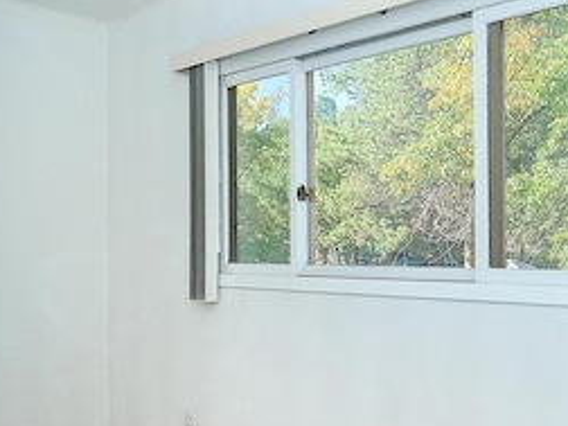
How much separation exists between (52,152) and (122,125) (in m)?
0.39

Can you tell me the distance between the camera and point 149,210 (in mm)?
3932

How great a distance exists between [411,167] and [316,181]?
1.60 ft

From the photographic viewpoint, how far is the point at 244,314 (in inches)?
134

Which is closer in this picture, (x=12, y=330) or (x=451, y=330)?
(x=451, y=330)

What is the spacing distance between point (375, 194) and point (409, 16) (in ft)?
2.11

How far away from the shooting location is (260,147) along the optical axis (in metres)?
3.53

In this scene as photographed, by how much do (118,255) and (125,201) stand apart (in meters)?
0.29

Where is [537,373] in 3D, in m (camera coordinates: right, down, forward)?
(0.74, 0.48, 2.47)

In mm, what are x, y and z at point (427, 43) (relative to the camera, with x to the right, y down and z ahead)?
(487, -587, 2894)

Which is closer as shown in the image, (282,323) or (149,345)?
(282,323)

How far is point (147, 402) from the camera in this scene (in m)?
3.87

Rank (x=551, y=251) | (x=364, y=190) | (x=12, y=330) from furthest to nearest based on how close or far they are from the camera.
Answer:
(x=12, y=330) → (x=364, y=190) → (x=551, y=251)

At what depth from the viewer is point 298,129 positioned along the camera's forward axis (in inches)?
131

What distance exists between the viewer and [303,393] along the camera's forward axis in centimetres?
314

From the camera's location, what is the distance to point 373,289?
115 inches

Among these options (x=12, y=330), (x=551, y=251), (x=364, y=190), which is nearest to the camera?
(x=551, y=251)

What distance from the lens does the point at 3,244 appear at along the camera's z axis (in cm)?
380

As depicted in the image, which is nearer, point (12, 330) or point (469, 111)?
point (469, 111)

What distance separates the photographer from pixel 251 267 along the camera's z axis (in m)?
3.49

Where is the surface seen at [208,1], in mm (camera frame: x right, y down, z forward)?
(-352, -962, 3654)

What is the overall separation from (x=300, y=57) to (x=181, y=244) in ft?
3.42

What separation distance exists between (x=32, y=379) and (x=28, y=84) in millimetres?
1492
